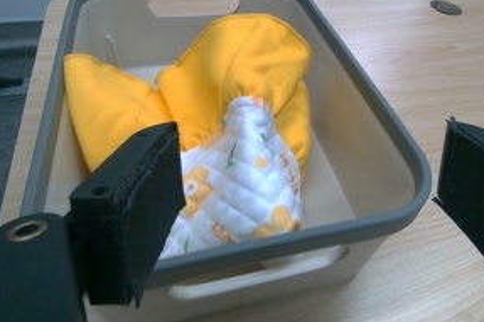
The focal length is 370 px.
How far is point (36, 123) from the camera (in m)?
0.305
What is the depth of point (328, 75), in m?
0.291
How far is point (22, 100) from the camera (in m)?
1.148
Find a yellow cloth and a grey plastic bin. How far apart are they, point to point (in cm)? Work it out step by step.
Yellow cloth: pixel (247, 58), depth ≈ 23.0 cm
Grey plastic bin: pixel (368, 181), depth ≈ 24.7 cm
Offset in the image plane ≈ 11.4 cm
Depth offset = 24.7 - 23.0 = 1.7 cm
Straight-line distance = sqrt(offset in the image plane^2 + depth offset^2) = sqrt(11.4^2 + 1.7^2) = 11.5 cm
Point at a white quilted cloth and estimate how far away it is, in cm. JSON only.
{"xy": [242, 172], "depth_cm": 19.0}
